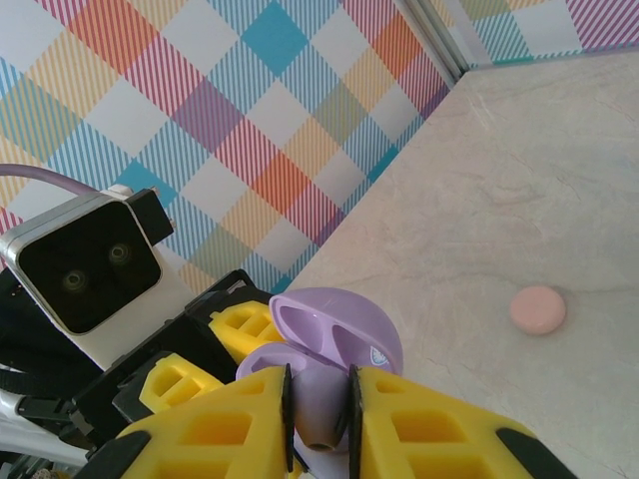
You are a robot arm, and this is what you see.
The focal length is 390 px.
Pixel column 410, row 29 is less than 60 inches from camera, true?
yes

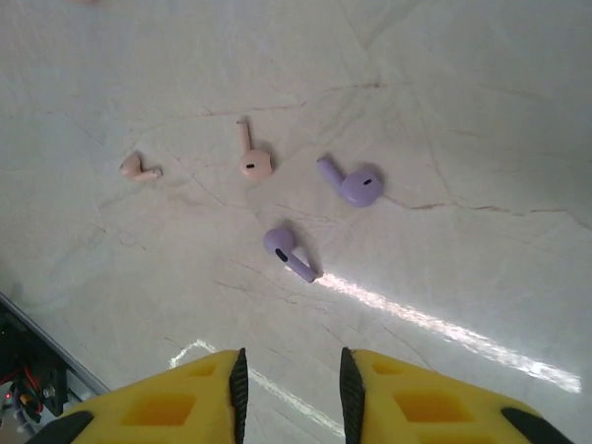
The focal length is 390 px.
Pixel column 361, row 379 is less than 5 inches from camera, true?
yes

